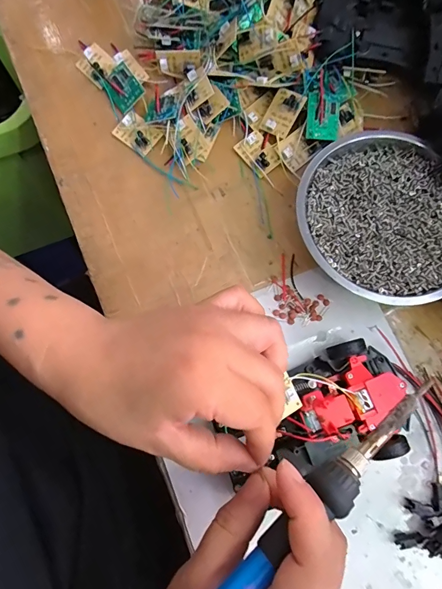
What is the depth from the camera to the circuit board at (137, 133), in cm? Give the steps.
Edge pixels: (120, 121), (154, 146)
Physical size across the view ≈ 4.0 cm
Size in pixels = √((154 - 120)² + (146 - 121)²) = 42 px
Focal length ≈ 370 px
Depth = focal length × physical size / size in pixels = 370 × 4.0 / 42 = 35.2 cm
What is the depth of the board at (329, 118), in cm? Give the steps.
Edge pixels: (325, 92), (322, 141)
Physical size across the view ≈ 4.5 cm
Size in pixels = √((325 - 322)² + (141 - 92)²) = 49 px
Depth = focal length × physical size / size in pixels = 370 × 4.5 / 49 = 34.0 cm
